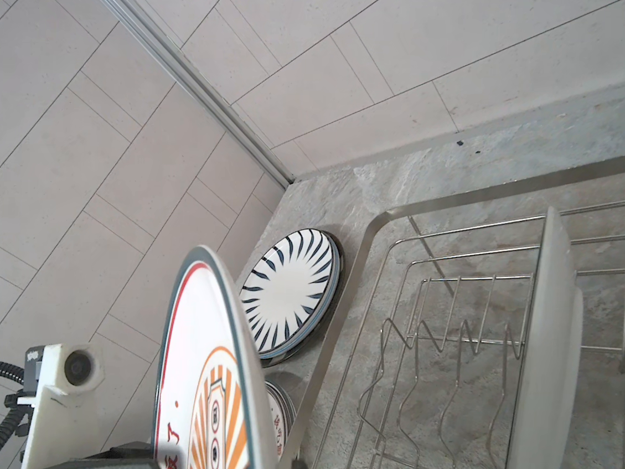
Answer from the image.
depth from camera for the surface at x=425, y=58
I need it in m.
The range from the camera to the surface at x=425, y=58 is 0.519 meters.
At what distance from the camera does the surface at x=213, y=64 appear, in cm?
Looking through the camera, the surface at x=213, y=64 is about 69.6 centimeters away.
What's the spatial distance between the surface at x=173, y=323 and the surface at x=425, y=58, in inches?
The direct distance between the surface at x=173, y=323 and the surface at x=425, y=58 works out to 18.6 inches.
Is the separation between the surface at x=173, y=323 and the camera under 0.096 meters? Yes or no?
No.
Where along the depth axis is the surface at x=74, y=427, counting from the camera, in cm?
Along the camera's viewing axis, the surface at x=74, y=427 is 19.8 centimeters out.
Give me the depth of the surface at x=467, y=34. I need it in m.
From the viewpoint of this photo, the surface at x=467, y=34 is 0.477 meters away.
